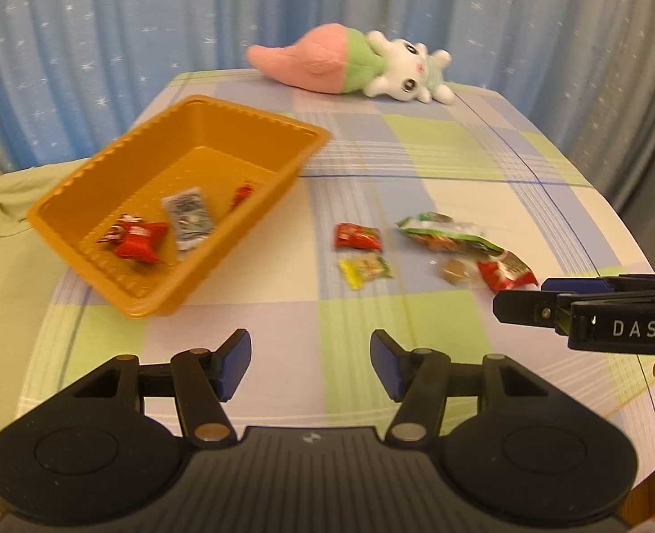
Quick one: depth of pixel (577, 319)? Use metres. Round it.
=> It's about 0.11 m away.
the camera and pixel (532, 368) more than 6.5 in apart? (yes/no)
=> yes
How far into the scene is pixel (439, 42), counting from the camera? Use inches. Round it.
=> It's about 27 in away.
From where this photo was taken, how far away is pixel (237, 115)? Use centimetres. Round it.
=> 37 cm, roughly.
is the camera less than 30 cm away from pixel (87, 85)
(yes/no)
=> no
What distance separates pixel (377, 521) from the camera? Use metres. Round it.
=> 0.04 m.
